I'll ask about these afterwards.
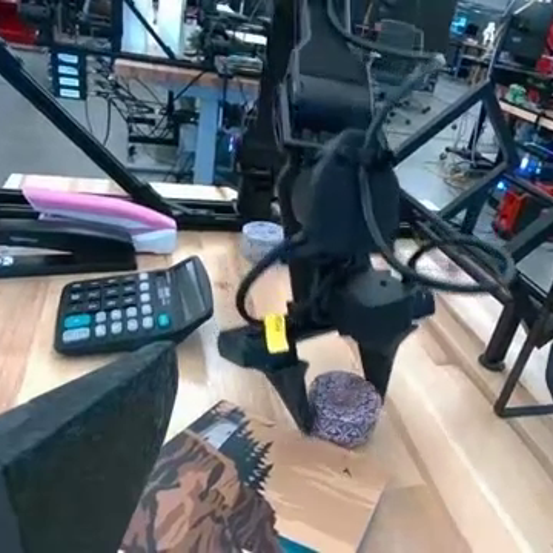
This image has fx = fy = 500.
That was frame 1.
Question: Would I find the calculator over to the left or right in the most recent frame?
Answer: left

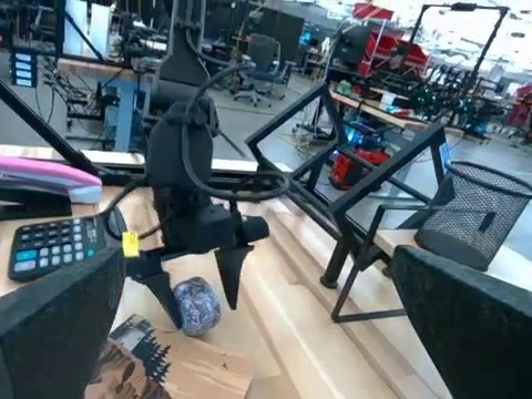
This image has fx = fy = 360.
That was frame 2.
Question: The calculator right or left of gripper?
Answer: left

